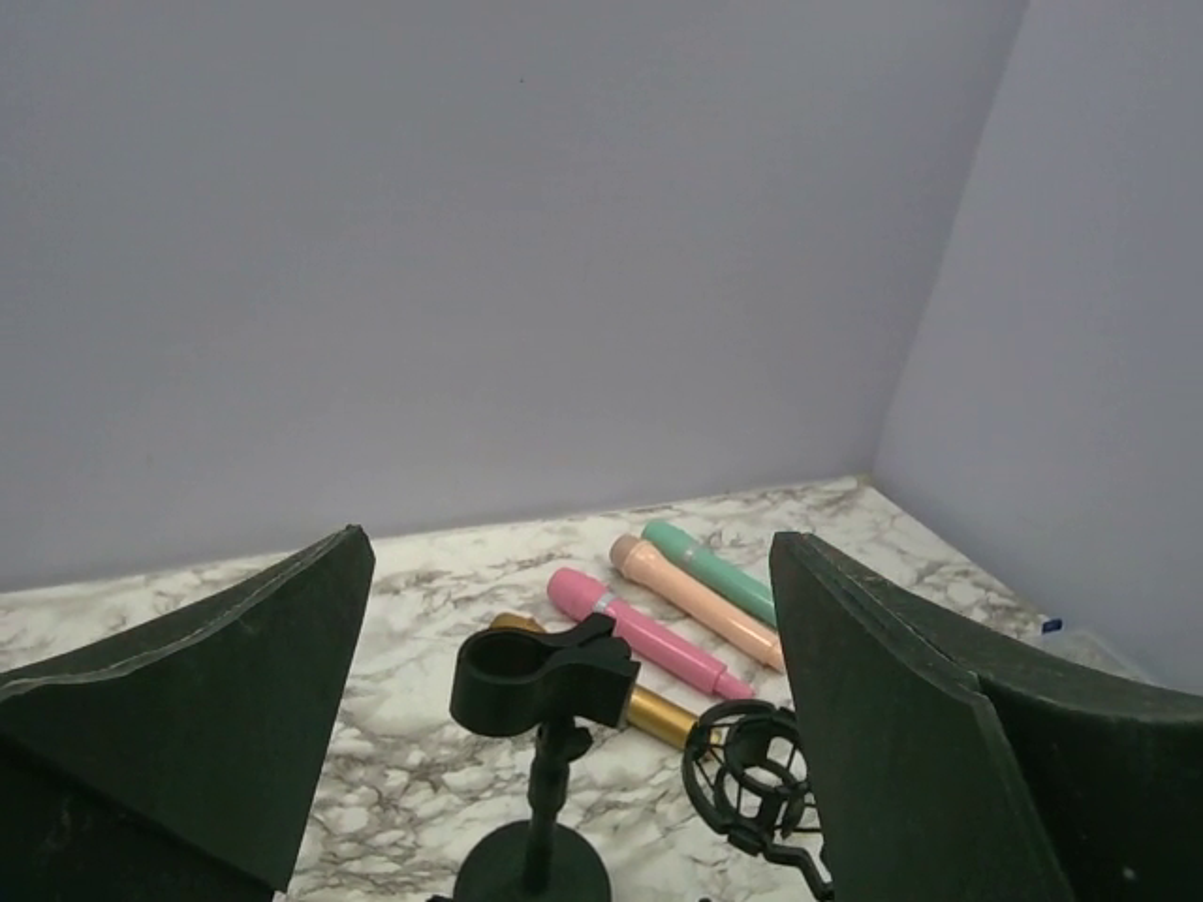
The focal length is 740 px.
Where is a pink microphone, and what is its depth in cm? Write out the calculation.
Pixel: (574, 592)
Endpoints: (549, 580), (753, 693)
Apparent span = sqrt((753 - 549)^2 + (693 - 580)^2) = 233 px
True span ≈ 23.2 cm
Depth = focal length * true span / apparent span = 740 * 23.2 / 233 = 73.7 cm
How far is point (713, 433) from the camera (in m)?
1.000
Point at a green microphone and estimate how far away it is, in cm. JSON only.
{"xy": [673, 544], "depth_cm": 85.9}
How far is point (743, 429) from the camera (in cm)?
102.2
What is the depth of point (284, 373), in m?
0.719
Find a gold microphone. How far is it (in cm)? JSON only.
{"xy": [662, 718], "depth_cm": 63.6}
